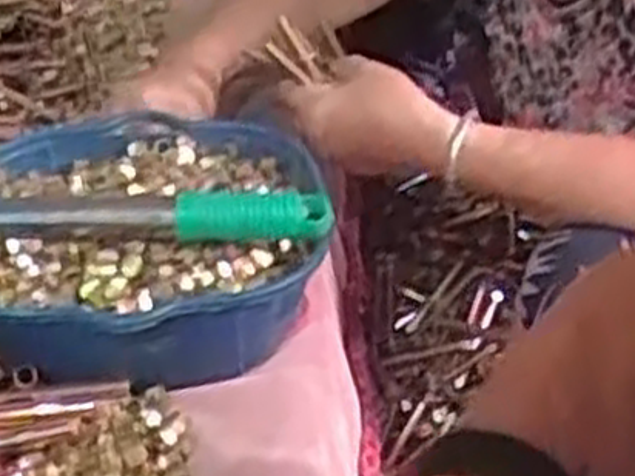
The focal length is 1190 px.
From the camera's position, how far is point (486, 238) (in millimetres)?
1222

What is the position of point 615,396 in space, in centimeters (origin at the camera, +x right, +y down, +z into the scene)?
(10.8, 5.8, 43.3)

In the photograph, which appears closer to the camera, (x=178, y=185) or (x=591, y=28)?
(x=178, y=185)

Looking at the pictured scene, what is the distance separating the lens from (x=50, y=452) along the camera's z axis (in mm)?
599

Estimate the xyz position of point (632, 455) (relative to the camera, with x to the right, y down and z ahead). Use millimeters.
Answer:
(115, 79, 433)

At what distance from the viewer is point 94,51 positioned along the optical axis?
112.2cm

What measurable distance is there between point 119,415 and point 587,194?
0.346m

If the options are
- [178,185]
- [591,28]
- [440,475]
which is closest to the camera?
[440,475]

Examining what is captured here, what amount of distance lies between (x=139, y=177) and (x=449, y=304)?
0.549 meters

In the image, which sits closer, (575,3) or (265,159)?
(265,159)

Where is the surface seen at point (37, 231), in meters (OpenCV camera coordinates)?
(-0.159, -0.003, 0.672)

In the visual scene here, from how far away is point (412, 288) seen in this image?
1247mm

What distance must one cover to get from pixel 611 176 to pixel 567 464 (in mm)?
391

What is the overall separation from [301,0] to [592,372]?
0.651 m

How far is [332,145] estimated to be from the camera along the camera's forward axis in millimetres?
825

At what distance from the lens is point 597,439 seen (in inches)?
16.79

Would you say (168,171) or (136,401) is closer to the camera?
(136,401)

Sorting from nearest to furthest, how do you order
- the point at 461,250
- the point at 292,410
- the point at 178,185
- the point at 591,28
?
the point at 292,410 < the point at 178,185 < the point at 591,28 < the point at 461,250

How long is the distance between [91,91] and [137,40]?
10.7 centimetres

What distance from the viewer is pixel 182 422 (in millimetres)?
644

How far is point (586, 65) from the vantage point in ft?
3.040

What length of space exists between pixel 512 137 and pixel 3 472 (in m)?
0.394

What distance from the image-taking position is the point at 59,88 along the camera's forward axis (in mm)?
1050
